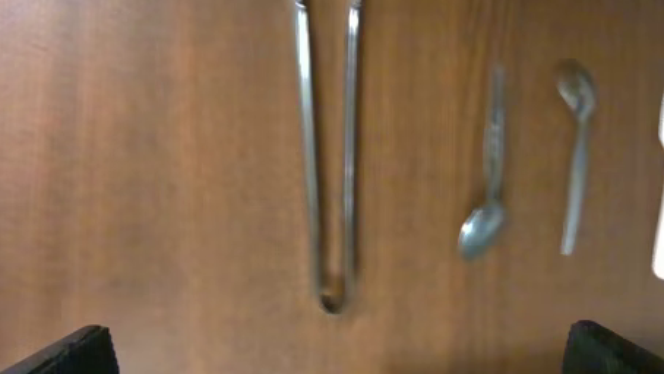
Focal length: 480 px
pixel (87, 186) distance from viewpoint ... 0.261 metres.
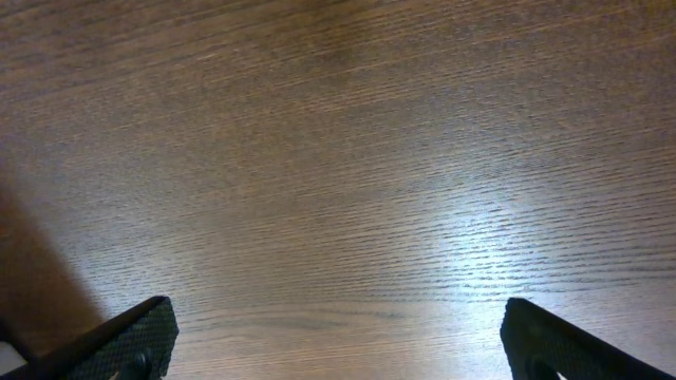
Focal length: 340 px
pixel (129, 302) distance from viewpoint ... 0.210 metres.
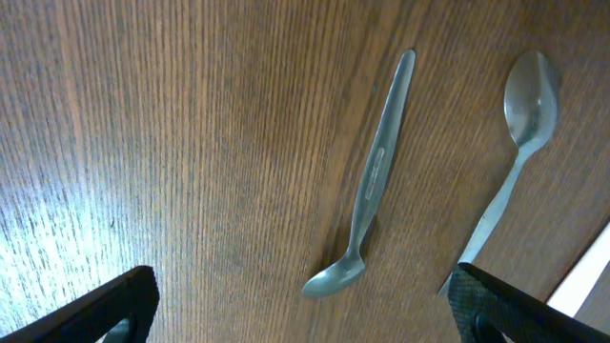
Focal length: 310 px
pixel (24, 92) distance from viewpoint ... 0.109 metres.
